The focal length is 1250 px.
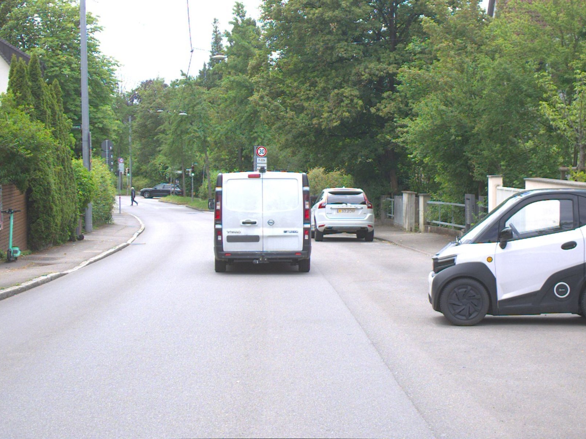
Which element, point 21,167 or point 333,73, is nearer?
point 21,167

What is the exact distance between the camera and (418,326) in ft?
47.7

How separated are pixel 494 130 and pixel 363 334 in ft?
69.4

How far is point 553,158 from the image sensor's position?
32982mm

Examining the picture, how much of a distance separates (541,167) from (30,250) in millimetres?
13761

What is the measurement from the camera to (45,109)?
30619 millimetres

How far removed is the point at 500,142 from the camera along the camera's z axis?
112ft

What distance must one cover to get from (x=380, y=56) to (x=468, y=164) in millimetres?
14068

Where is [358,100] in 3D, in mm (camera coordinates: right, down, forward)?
(2495, -4532, 48254)

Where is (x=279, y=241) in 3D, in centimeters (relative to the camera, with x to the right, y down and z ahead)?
(-25, 41, 2299)

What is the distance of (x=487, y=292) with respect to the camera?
14.2m

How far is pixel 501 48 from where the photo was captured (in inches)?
1444

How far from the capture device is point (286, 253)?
75.0ft

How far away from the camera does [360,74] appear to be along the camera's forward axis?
4998cm

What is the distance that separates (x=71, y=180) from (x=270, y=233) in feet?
48.0

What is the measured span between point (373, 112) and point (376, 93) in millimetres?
1662

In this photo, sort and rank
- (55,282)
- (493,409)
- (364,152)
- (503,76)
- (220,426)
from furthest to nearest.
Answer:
(364,152)
(503,76)
(55,282)
(493,409)
(220,426)

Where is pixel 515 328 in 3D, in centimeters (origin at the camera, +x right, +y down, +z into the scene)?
(254, 124, 1440)

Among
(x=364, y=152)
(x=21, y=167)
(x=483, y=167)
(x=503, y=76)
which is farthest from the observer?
(x=364, y=152)

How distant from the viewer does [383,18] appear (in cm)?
5712

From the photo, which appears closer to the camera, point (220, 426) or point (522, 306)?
point (220, 426)

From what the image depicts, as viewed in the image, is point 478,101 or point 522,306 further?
point 478,101

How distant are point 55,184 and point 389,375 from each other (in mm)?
23268
